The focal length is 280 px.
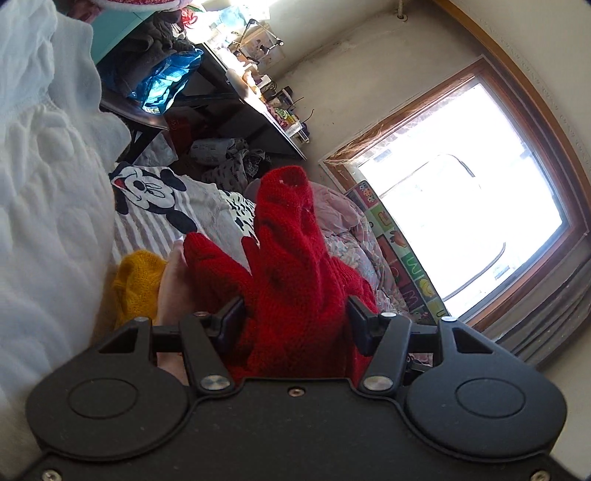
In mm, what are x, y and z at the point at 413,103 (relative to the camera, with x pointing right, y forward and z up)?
(777, 1568, 896)

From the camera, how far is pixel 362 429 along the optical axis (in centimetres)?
4.7

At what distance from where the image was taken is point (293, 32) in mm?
1421

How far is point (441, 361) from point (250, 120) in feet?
6.419

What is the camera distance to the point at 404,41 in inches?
61.24

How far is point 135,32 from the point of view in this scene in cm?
51.4

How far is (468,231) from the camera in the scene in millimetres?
1533

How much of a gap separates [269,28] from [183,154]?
0.904 meters

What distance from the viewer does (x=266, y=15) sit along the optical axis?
1057mm

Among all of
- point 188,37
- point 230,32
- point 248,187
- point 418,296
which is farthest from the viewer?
point 418,296

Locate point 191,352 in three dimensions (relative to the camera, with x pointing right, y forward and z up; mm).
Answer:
(-31, 71, -34)

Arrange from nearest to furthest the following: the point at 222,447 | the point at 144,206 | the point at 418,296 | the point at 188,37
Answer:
the point at 222,447 → the point at 144,206 → the point at 188,37 → the point at 418,296

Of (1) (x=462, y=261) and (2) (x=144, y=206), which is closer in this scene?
(2) (x=144, y=206)

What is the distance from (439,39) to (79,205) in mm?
2368

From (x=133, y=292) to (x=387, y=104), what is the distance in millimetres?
1857

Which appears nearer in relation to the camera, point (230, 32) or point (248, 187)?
point (230, 32)

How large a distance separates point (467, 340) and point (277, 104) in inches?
66.66

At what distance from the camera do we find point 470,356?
0.063 m

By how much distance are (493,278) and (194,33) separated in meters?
2.205

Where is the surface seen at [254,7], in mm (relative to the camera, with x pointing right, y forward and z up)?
(-213, 998, 1142)

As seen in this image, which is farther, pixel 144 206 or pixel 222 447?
pixel 144 206

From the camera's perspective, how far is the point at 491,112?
4.863ft

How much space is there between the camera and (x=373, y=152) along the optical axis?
5.485 feet
